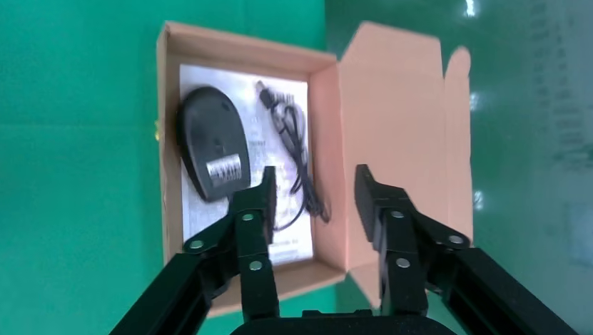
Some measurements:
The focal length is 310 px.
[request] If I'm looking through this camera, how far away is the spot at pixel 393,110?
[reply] 38.3 centimetres
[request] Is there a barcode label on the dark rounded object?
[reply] Yes, there is a barcode label on it.
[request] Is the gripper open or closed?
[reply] It is open.
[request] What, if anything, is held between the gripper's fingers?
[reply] The gripper is not holding anything between its fingers.
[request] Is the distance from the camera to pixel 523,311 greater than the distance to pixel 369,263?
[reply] No
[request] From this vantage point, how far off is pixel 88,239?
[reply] 25.5 centimetres
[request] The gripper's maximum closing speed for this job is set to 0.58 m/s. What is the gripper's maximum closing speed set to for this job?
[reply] 0.58 m/s
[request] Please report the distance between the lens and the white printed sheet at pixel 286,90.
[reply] 36.7 centimetres
